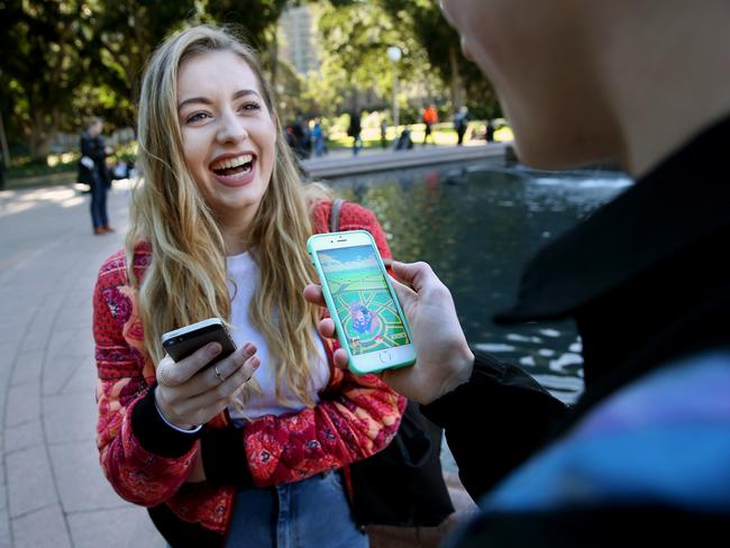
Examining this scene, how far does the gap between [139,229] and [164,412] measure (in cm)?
77

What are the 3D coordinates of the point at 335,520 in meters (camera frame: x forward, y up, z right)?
(2.09, -0.80, -0.10)

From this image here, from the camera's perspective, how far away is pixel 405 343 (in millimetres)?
1629

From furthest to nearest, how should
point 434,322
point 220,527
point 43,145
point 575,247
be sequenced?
1. point 43,145
2. point 220,527
3. point 434,322
4. point 575,247

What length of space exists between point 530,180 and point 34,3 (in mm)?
20781

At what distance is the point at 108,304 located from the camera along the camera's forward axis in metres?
2.03

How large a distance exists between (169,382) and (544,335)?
16.9ft

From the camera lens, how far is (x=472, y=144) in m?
26.8

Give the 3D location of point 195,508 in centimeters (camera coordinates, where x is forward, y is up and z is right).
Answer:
(198, -72, -52)

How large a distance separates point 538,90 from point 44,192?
20383 millimetres

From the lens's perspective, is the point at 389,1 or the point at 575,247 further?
the point at 389,1

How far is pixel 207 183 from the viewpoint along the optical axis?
7.40 feet

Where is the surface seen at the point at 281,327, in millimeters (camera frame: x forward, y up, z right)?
(2154, -178, -280)

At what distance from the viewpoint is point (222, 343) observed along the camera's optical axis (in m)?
1.63

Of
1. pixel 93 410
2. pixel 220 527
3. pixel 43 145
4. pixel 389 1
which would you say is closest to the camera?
pixel 220 527

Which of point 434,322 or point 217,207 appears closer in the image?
point 434,322

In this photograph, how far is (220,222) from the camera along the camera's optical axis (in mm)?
2328

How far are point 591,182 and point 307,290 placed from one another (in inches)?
611

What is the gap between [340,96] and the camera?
67.2m

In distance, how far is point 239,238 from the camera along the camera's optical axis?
2338 millimetres

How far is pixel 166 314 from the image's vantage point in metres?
2.03

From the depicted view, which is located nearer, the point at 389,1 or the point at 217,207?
the point at 217,207

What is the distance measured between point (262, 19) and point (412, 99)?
162ft
